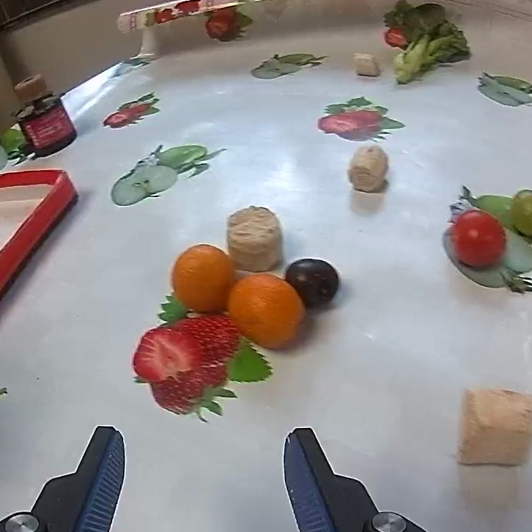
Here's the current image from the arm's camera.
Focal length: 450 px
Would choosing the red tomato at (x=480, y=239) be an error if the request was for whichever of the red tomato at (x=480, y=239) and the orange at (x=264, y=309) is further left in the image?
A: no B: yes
B
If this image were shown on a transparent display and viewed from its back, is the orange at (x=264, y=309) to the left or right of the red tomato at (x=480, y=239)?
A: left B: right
B
